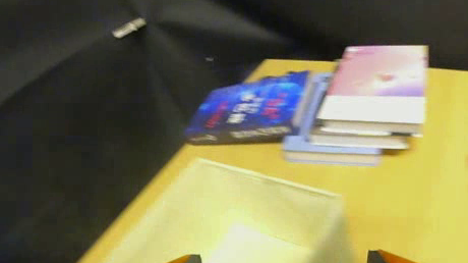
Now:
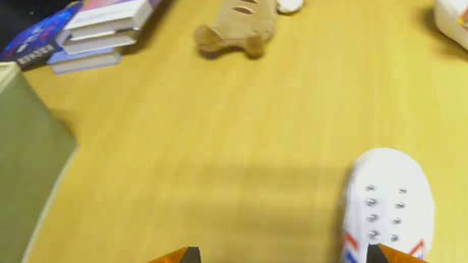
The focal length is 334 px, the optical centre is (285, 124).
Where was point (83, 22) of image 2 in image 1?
[348, 116]
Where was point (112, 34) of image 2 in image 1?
[383, 135]
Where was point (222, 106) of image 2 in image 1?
out of view
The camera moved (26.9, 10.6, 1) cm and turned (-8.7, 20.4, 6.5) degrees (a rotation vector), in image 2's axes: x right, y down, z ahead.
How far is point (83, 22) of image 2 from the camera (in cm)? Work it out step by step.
In image 1: (348, 116)
Lens distortion: too large to triangulate
Depth by eye ≈ 49.5 cm
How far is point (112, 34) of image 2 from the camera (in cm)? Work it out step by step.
In image 1: (383, 135)
Lens distortion: too large to triangulate
Depth by eye ≈ 50.9 cm
